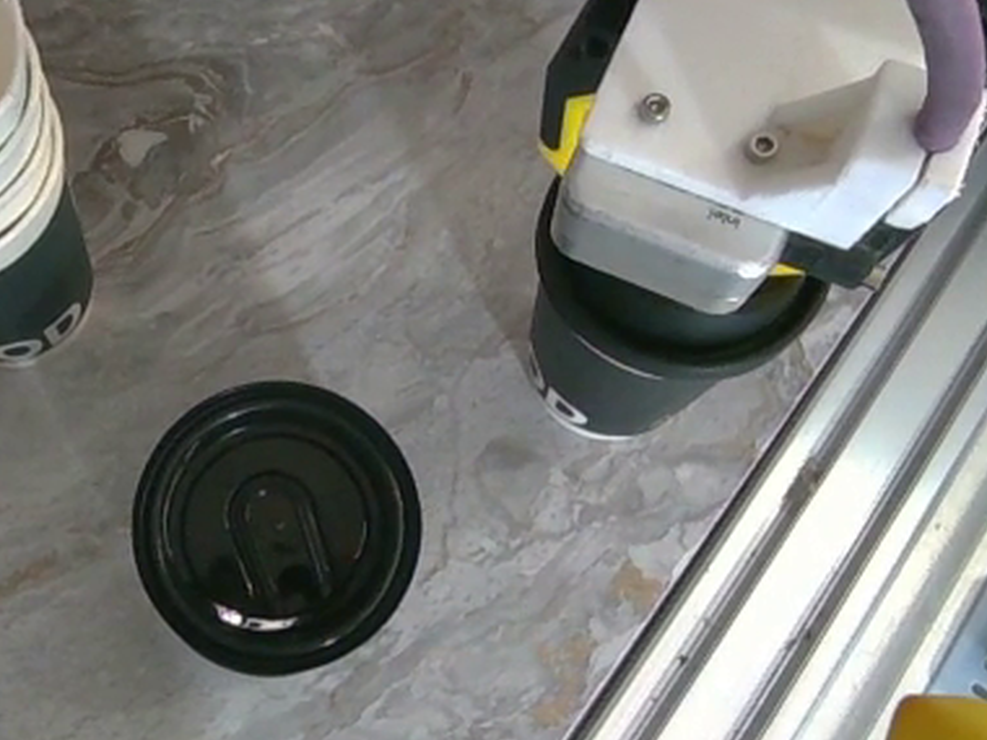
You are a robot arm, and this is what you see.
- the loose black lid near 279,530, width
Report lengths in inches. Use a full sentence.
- A grasp on the loose black lid near 279,530 requires a jaw opening of about 4 inches.
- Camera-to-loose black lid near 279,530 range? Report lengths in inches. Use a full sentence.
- Measured from the camera, the loose black lid near 279,530 is 13 inches away.
